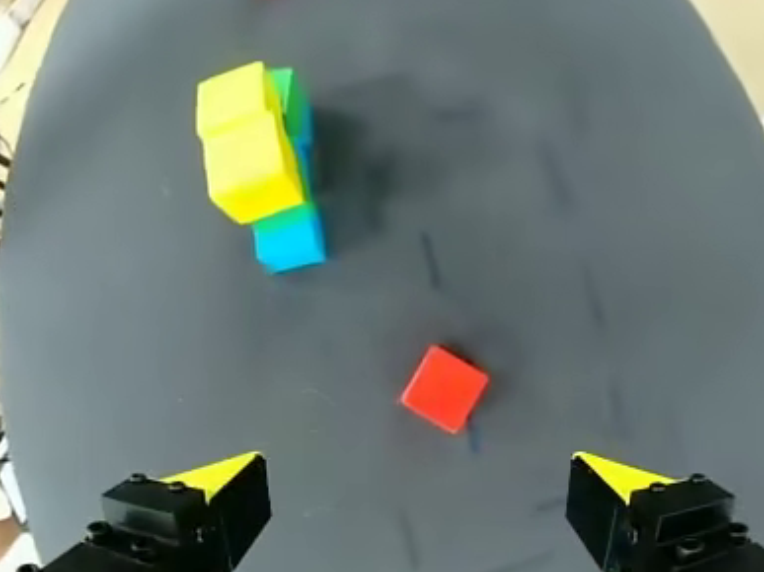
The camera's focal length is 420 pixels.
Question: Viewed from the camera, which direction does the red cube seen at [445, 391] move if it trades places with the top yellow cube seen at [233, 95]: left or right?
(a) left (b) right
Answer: (a) left

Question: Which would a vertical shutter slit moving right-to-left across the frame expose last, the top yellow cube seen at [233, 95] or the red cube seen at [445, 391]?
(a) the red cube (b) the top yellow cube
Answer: (b) the top yellow cube

